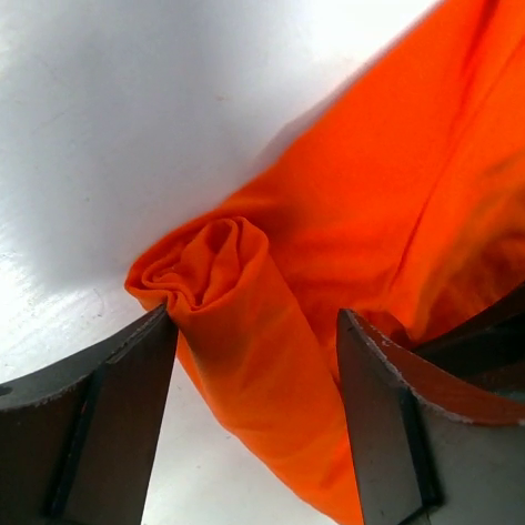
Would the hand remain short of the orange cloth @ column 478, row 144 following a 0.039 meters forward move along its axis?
Yes

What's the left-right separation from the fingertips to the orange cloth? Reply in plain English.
0.099 meters to the right, roughly.

